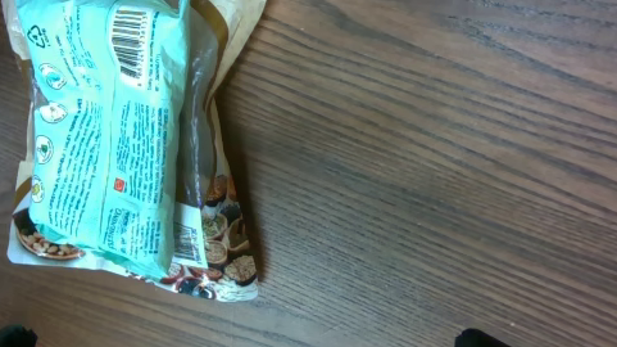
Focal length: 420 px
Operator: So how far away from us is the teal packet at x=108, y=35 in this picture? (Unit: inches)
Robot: 6.1
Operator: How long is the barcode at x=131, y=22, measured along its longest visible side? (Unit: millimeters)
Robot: 23
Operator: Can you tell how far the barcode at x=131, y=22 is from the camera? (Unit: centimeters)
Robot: 15.1
